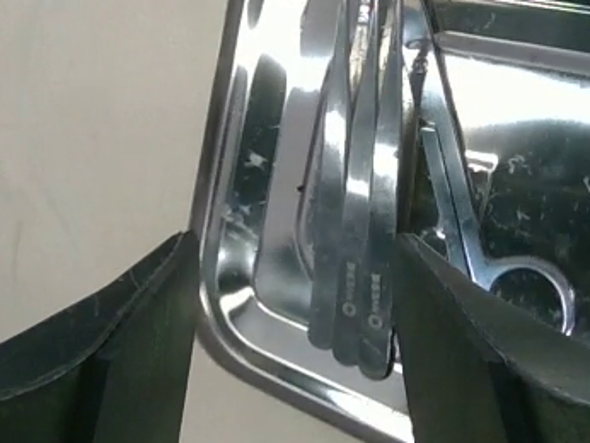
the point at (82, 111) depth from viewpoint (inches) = 11.5
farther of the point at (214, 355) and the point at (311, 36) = point at (214, 355)
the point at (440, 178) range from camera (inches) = 8.3
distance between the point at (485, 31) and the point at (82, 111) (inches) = 7.0
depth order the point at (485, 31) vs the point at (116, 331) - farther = point at (485, 31)
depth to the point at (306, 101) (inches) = 9.1
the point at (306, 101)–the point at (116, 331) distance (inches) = 6.1
